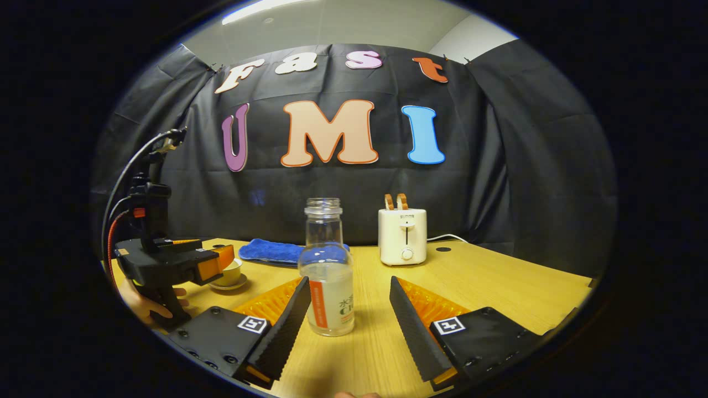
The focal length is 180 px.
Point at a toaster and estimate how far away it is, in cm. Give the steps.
Location: (402, 235)
Edge pixels: (378, 229), (427, 229)
Size in the image = 427 - 378 = 49 px
Real size ≈ 13.1 cm
Depth = focal length * real size / size in the image = 180 * 13.1 / 49 = 48.1 cm
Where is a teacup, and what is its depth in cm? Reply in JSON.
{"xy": [229, 272], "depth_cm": 25.4}
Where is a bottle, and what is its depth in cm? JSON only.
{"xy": [327, 276], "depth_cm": 16.4}
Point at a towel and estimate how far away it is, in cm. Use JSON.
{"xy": [269, 251], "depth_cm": 46.1}
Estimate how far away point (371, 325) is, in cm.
19.9
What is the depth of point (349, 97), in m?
0.629
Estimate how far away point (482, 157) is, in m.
0.625
